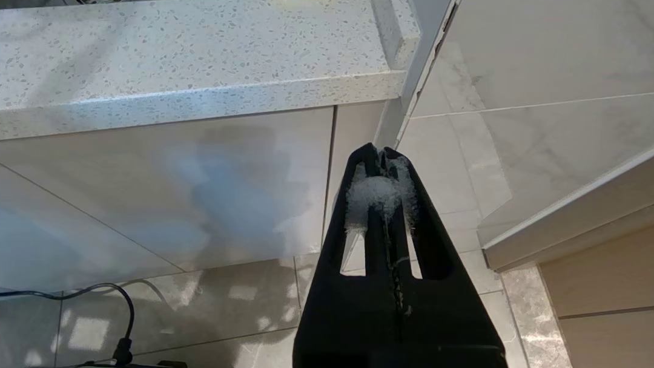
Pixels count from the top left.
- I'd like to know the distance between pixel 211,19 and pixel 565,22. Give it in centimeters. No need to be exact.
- Roughly 26 centimeters.
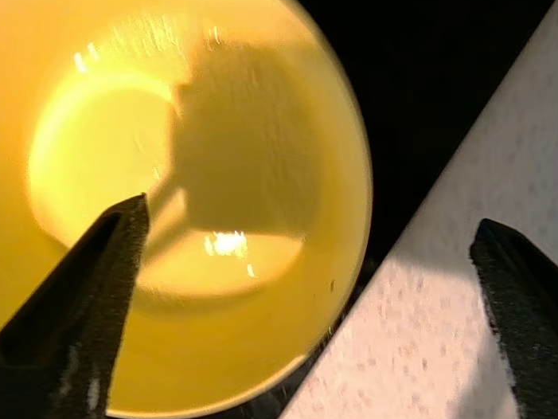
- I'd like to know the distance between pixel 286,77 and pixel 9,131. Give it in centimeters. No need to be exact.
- Roughly 8 centimeters.
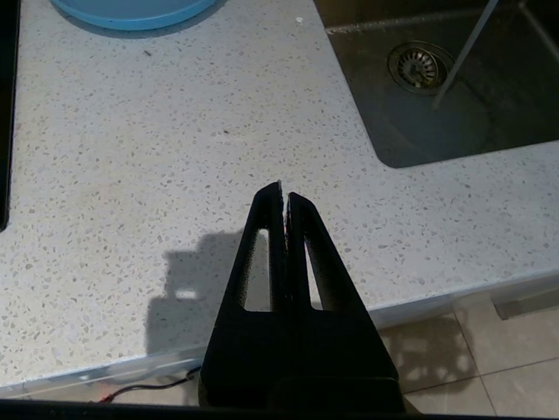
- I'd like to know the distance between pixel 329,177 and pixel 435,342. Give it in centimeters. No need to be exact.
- Roughly 100 centimeters.
